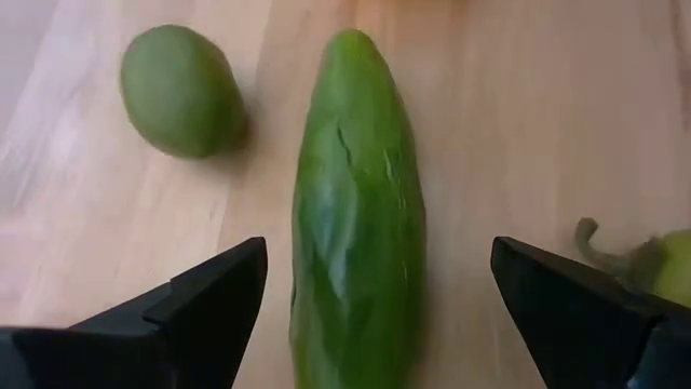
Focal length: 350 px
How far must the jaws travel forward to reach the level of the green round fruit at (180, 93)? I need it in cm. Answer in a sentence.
The forward offset of the green round fruit at (180, 93) from the gripper's fingertips along the gripper's axis is 4.2 centimetres.
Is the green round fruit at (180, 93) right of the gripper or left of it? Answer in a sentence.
To grasp the green round fruit at (180, 93), the jaws have to slide left.
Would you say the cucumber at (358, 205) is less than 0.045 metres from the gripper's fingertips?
yes
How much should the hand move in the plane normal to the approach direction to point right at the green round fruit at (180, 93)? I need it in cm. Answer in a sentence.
The alignment correction needed for the green round fruit at (180, 93) in gripper coordinates is 7.4 centimetres left and 4.8 centimetres up.
